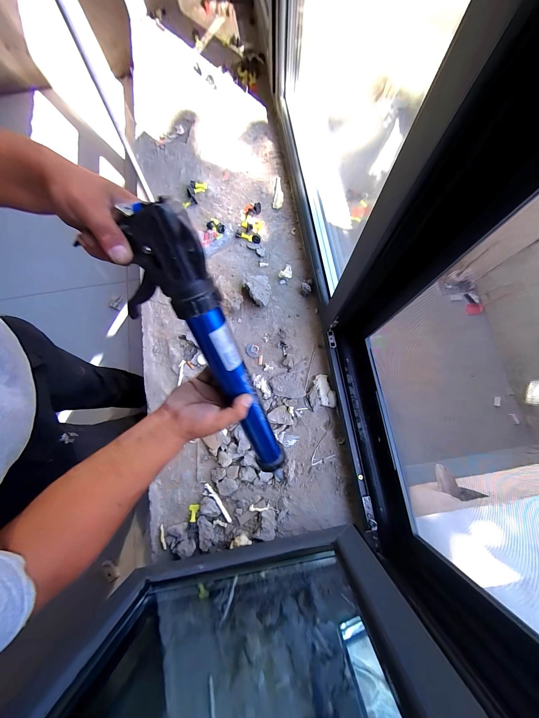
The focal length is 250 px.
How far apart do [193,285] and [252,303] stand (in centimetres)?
54.9

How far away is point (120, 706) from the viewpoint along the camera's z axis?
0.528 m

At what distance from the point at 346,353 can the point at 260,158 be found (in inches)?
33.22

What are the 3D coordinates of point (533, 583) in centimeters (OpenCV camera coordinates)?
(98.7, 83.8, 94.3)

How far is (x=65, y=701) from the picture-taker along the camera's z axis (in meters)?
0.335

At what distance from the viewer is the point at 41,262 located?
1.319m

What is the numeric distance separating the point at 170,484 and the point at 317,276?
0.743 m

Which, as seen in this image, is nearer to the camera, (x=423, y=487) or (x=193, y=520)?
(x=193, y=520)

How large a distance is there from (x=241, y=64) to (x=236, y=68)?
0.026 metres

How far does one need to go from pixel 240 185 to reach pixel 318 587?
129.8 centimetres

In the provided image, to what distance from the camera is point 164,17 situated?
47.23 inches

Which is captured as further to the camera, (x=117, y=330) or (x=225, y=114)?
(x=117, y=330)

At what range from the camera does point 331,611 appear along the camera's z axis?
640mm

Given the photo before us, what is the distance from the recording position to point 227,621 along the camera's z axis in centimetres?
61.7

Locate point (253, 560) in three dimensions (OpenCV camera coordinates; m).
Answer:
(-0.035, 0.440, 0.550)

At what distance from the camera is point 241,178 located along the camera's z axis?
96.2cm

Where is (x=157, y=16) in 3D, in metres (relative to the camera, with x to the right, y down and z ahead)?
(-0.529, -1.618, 1.191)

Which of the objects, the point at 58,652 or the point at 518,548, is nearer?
the point at 58,652

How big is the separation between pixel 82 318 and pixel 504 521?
7.089ft

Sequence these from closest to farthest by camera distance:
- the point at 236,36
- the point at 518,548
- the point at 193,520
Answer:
the point at 193,520, the point at 518,548, the point at 236,36

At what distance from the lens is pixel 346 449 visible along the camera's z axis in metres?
0.725

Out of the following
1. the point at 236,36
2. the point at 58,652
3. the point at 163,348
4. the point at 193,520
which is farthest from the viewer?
the point at 236,36

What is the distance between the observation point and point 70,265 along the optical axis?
4.432 feet
